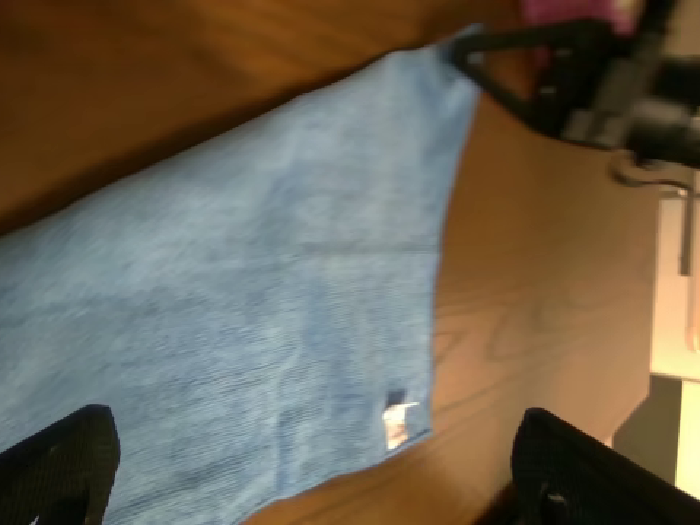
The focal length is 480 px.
* **the blue cloth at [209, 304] horizontal side vs hand:** Left
* **the small white tag at [393, 416] horizontal side vs hand:** Right
* **the small white tag at [393, 416] depth along approach from the fingertips:** 187 mm
